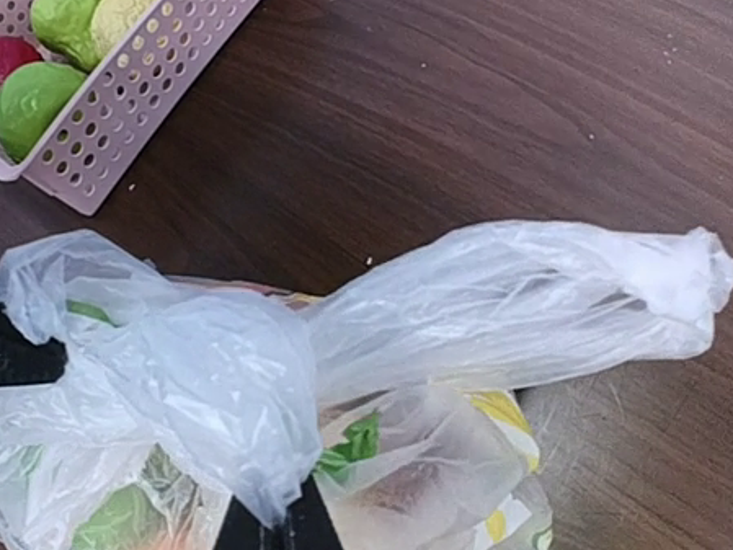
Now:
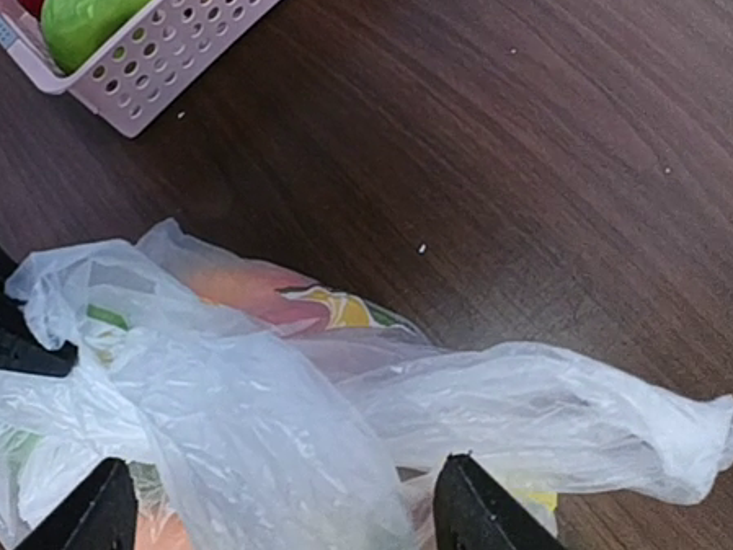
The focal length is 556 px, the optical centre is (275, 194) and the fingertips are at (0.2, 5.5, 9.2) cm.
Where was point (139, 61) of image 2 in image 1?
[83, 141]
